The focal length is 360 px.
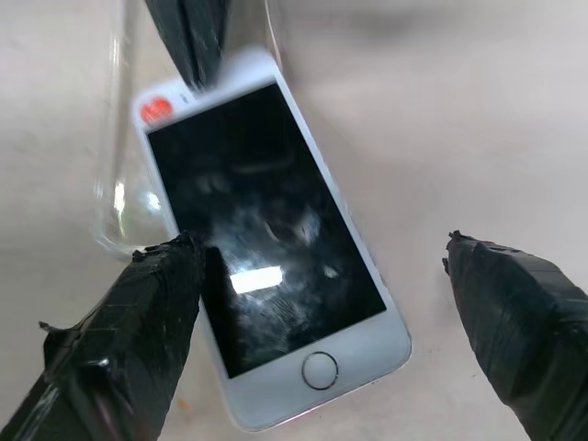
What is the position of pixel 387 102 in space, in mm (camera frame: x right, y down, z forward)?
(41, -49, 149)

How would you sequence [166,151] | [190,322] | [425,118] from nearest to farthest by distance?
1. [190,322]
2. [166,151]
3. [425,118]

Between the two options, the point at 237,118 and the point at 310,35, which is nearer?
the point at 237,118

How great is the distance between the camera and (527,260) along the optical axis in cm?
7.3

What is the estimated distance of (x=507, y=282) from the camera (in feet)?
0.237

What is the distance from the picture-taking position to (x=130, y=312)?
6.3 centimetres

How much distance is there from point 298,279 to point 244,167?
4.0 cm

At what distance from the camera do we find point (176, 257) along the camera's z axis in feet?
0.274

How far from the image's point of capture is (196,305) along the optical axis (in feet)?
0.311

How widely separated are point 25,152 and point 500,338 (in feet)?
0.551

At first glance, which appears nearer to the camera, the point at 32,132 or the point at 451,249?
the point at 451,249

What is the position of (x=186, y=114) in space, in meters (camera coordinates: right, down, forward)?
(-0.034, -0.036, 0.122)

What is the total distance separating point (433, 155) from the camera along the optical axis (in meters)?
0.145

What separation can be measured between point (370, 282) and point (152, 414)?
63 mm

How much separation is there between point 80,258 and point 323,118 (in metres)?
0.107

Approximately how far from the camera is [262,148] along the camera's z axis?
0.118 metres

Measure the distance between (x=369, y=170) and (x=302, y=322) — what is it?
2.82 inches

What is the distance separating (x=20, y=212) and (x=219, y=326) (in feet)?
0.311

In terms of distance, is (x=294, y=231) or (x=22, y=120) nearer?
(x=294, y=231)

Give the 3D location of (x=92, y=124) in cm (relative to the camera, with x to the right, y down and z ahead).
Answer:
(-7.8, -3.8, 14.2)

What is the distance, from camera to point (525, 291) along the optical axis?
67 millimetres

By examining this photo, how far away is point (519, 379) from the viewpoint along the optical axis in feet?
0.224

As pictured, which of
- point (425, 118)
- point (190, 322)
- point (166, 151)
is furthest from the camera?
point (425, 118)
